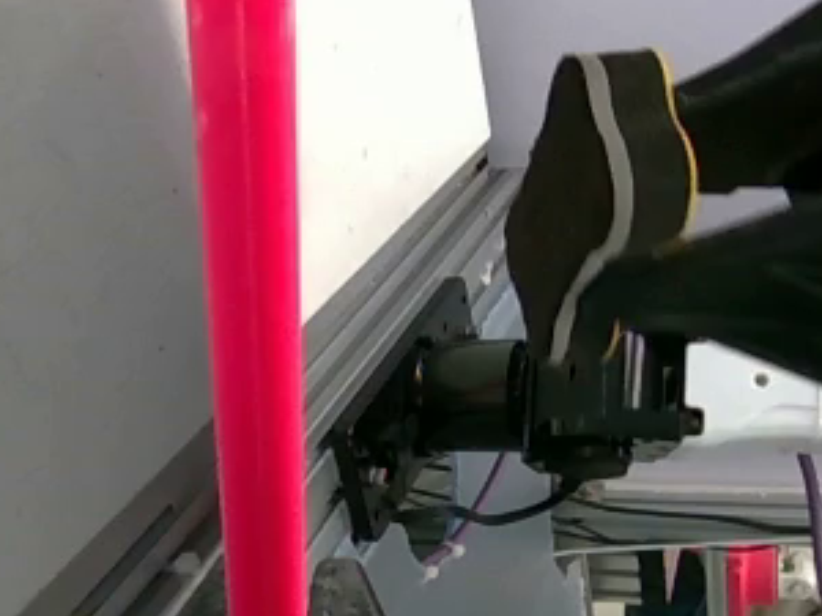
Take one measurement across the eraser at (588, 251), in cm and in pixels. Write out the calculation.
Real span ≈ 7.0 cm
Edges: (554, 361), (651, 50)
Span in pixels = √((651 - 554)² + (361 - 50)²) = 326 px
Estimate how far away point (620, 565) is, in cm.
123.6
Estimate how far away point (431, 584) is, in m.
0.649
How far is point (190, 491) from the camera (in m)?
0.414
